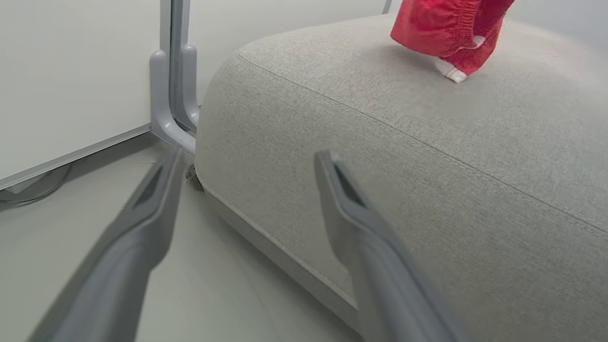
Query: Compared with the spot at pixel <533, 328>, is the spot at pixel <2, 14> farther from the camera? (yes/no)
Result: Yes.
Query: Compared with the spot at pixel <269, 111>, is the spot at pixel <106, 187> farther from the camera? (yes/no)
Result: Yes.
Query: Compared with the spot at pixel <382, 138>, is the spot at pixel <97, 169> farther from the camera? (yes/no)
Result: Yes.
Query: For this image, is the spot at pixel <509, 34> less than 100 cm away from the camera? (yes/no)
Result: Yes.
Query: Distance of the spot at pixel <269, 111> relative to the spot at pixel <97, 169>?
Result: Best guess: 47.4 cm.
